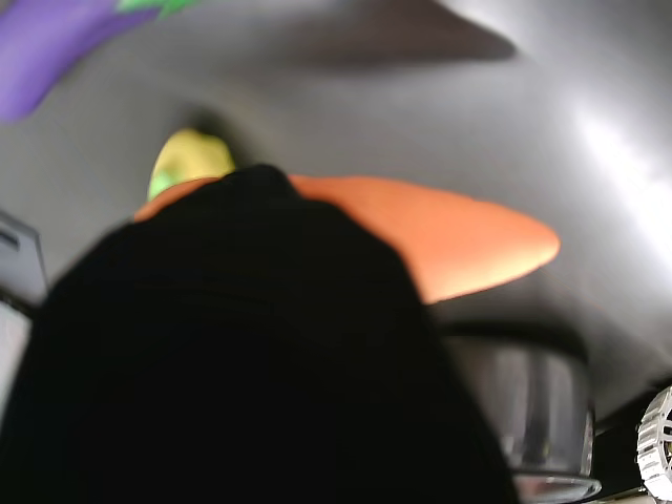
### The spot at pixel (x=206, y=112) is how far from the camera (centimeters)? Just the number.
16.7

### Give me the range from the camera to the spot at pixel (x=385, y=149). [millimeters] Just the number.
168

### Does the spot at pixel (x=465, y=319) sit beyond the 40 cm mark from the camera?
no

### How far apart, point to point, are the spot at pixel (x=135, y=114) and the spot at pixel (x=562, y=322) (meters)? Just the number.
0.256

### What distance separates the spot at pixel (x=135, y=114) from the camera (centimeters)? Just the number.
17.2

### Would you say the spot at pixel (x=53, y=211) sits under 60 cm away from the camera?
yes

